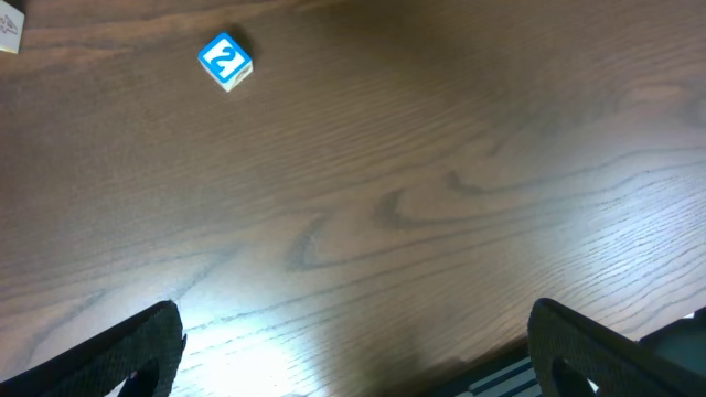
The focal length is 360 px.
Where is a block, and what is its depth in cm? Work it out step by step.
Position in the image: (224, 58)
Opposite edges: (211, 75), (241, 48)
Apparent size = √((241 − 211)² + (75 − 48)²) = 40 px
Actual size ≈ 3.2 cm
Distance = focal length × actual size ÷ apparent size = 360 × 3.2 ÷ 40 = 28.8 cm
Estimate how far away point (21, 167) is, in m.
0.276
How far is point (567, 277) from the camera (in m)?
0.395
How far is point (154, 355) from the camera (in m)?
0.085
